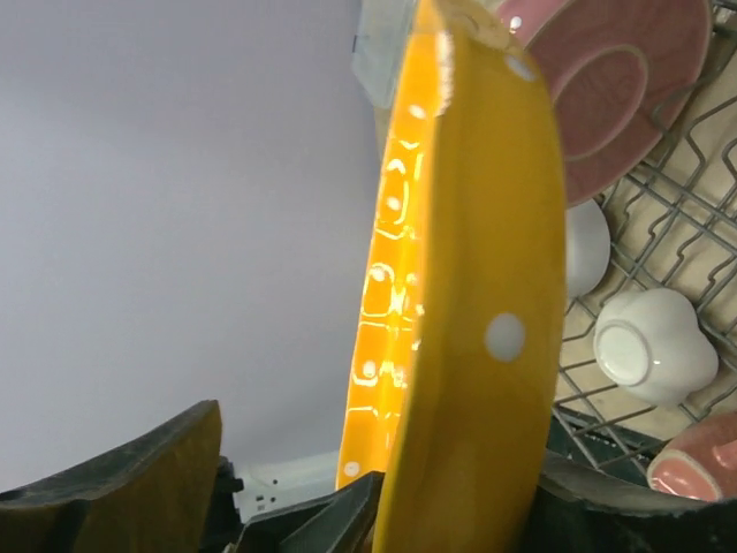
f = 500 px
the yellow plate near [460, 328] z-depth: 7.3 centimetres
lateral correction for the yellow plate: right
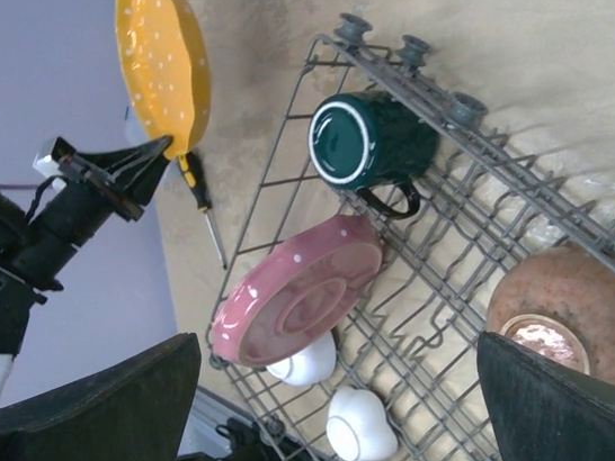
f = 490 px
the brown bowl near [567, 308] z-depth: 33.1 centimetres
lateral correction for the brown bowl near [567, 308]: right
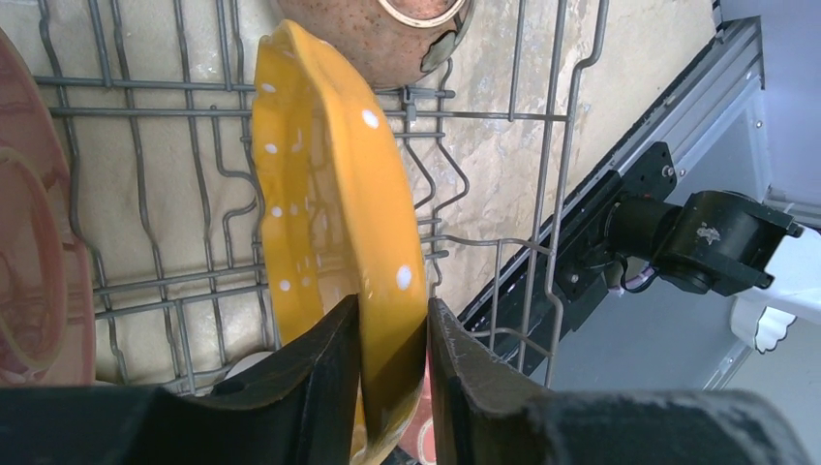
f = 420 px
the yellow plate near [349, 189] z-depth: 11.0 centimetres
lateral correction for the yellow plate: left
